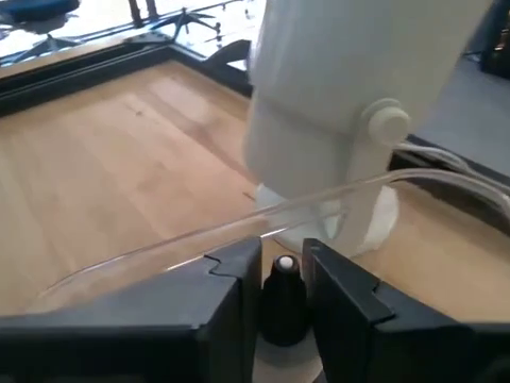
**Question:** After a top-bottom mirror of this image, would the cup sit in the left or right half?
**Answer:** right

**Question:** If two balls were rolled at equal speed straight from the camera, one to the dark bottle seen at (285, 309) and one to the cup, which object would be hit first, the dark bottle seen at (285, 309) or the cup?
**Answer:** the dark bottle

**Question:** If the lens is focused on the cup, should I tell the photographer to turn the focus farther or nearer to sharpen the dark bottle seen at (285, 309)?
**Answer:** nearer

